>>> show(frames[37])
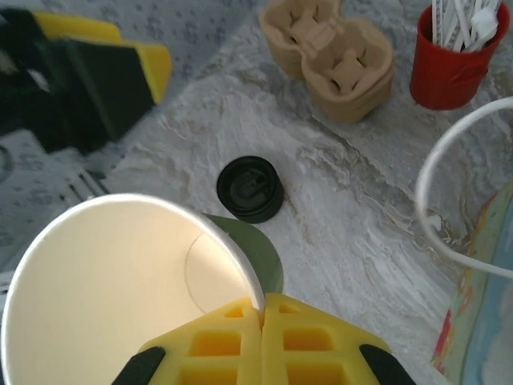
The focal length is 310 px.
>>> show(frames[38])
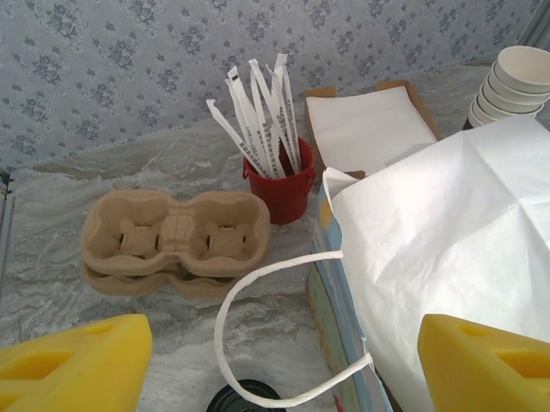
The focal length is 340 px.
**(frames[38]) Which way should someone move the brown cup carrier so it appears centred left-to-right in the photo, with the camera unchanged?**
right

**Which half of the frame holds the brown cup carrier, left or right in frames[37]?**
right

